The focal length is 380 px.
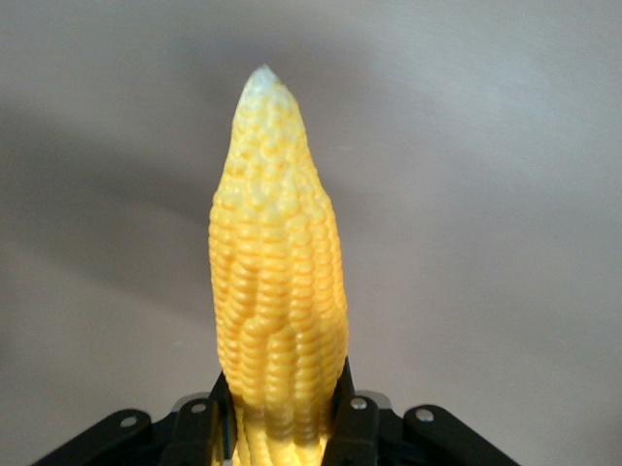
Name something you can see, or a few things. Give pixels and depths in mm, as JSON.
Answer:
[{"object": "corn", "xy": [277, 281], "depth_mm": 107}]

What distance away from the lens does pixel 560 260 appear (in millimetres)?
270

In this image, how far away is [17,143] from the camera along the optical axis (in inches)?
11.29

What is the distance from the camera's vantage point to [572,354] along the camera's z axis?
30.2 cm

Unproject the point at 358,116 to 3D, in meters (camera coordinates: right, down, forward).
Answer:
(0.029, -0.078, 0.247)

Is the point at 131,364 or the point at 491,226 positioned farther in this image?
the point at 131,364

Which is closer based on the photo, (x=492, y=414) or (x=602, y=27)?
(x=602, y=27)

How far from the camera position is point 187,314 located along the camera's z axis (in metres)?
0.34

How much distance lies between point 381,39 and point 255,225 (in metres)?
0.18

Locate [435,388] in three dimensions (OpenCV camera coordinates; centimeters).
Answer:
(11.0, 13.8, 33.5)

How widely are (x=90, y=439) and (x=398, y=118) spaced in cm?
22.6

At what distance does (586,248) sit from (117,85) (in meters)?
0.35

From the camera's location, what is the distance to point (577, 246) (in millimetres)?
264

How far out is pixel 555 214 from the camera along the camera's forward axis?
0.26 m

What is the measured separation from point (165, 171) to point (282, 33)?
0.425ft

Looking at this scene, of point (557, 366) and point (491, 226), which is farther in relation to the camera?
point (557, 366)

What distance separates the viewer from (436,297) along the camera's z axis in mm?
296

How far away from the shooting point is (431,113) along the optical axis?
240 millimetres
